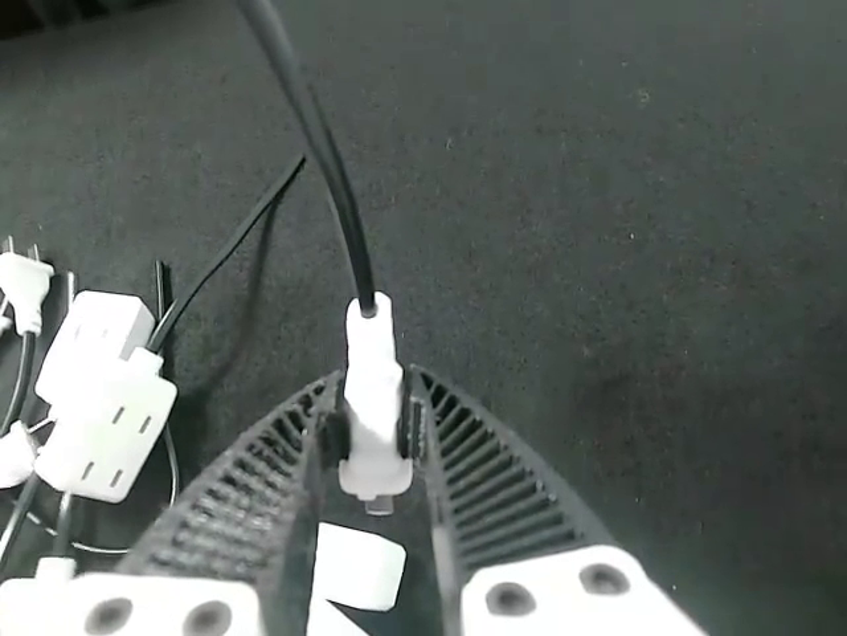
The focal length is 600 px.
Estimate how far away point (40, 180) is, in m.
0.329
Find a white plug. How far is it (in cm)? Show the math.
Pixel: (110, 418)
Edge pixels: (70, 491), (141, 349)
Apparent size = sqrt((141 - 70)**2 + (491 - 349)**2) = 159 px
Real size ~ 5.6 cm
Distance = focal length * real size / apparent size = 600 * 5.6 / 159 = 21.1 cm
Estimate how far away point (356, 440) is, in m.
0.129
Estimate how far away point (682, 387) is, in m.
0.220
